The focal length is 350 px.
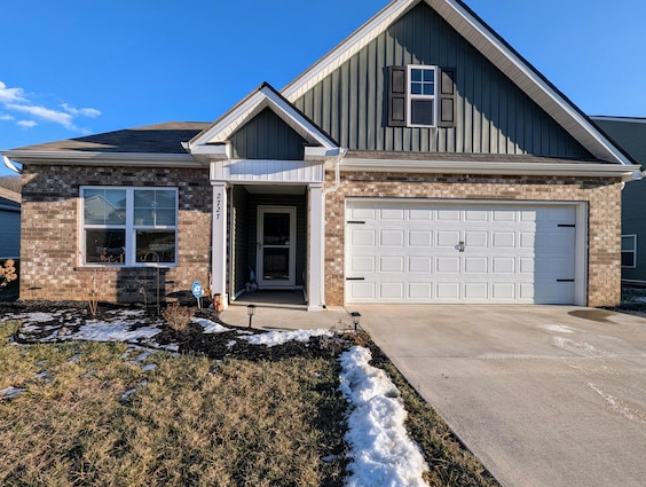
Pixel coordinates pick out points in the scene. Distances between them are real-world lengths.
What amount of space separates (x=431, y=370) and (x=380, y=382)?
0.84 metres

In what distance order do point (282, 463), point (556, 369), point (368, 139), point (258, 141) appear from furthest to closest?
point (368, 139) > point (258, 141) > point (556, 369) > point (282, 463)

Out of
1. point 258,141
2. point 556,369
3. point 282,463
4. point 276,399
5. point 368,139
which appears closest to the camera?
point 282,463

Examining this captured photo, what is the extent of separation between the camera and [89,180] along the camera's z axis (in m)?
7.36

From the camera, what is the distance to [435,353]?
4680mm

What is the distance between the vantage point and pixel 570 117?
27.0 feet

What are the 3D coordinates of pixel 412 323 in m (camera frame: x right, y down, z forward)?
(1.56, 1.40, 6.23)

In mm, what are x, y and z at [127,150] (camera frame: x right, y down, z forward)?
(-4167, -1972, 7392)

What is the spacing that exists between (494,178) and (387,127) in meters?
2.67

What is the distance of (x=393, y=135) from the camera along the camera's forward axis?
8.39 m

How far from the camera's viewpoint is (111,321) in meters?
5.84

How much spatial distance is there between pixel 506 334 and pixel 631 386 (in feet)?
6.36

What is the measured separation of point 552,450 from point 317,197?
17.9ft

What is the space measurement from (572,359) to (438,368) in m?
1.88

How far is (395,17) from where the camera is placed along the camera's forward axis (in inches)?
330

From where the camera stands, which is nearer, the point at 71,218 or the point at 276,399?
the point at 276,399

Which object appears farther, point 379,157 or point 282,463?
point 379,157

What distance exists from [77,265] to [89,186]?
171 cm

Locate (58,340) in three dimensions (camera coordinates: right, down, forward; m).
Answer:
(-3.68, 1.36, 4.76)

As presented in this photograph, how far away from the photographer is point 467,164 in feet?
25.8

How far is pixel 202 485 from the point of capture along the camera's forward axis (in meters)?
2.09

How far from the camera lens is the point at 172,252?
7.57m

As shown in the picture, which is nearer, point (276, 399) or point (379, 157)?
point (276, 399)
